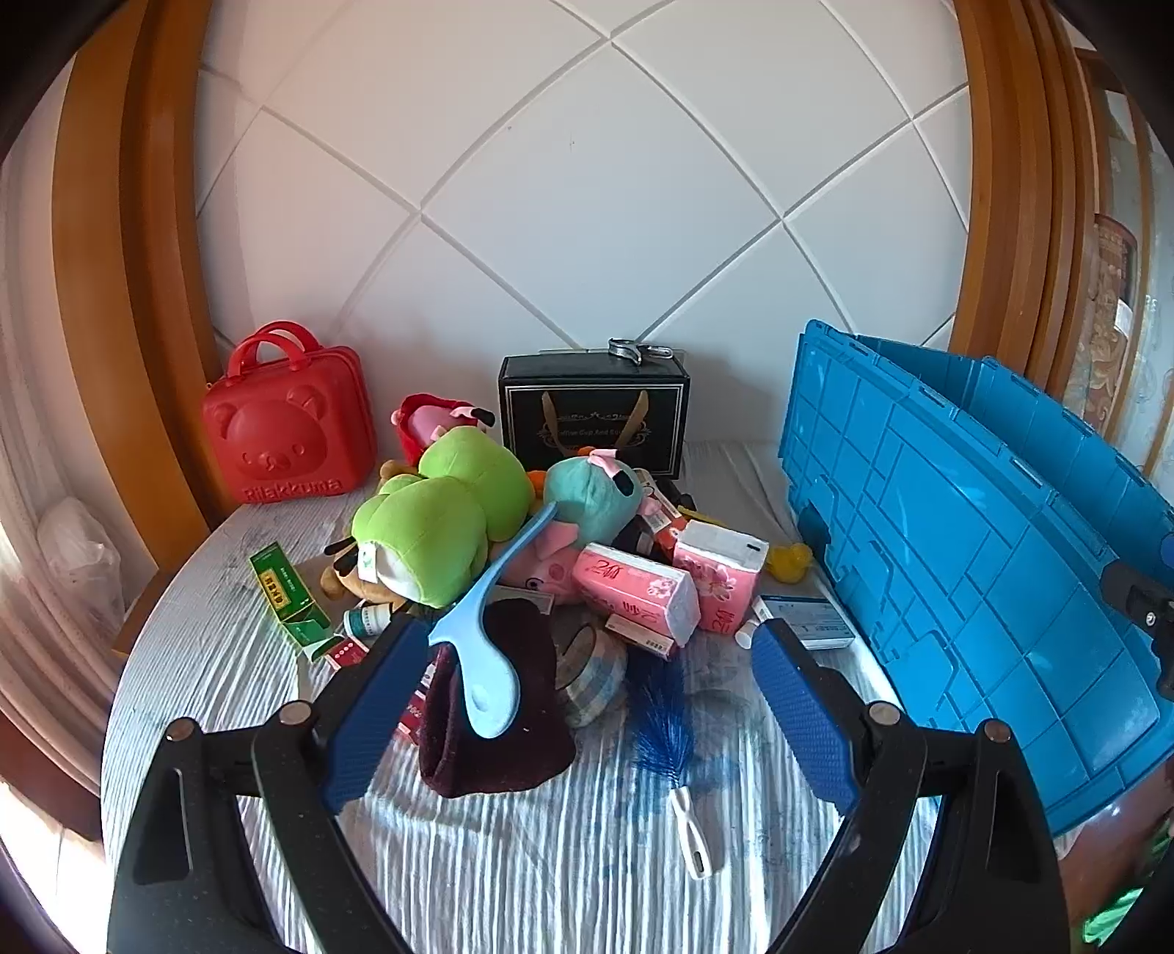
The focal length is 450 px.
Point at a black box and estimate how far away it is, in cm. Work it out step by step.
Location: (595, 419)
Endpoints: (498, 399), (686, 411)
Apparent size = sqrt((686 - 498)^2 + (411 - 399)^2) = 188 px
Real size: about 25.9 cm
Depth = focal length * real size / apparent size = 450 * 25.9 / 188 = 62.0 cm
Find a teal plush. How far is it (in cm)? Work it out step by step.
Location: (595, 492)
Endpoints: (569, 459), (622, 530)
Apparent size = sqrt((622 - 569)^2 + (530 - 459)^2) = 89 px
Real size: about 9.5 cm
Depth = focal length * real size / apparent size = 450 * 9.5 / 89 = 48.0 cm
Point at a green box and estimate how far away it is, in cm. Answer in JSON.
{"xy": [283, 588], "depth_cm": 41.9}
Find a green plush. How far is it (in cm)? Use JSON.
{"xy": [441, 514], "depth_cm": 37.5}
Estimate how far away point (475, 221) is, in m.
0.564
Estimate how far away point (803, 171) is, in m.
0.523
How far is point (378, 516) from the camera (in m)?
0.376
